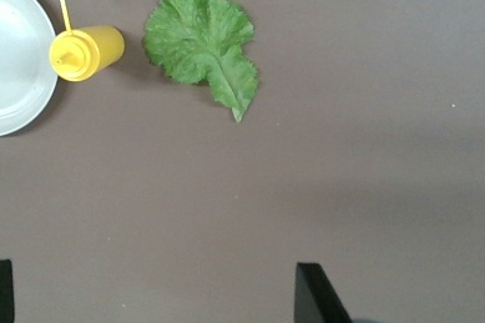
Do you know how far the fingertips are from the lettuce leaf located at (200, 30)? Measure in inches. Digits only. 16.5
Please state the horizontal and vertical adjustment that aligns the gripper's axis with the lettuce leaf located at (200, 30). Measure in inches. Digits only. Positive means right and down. [1.0, -3.6]
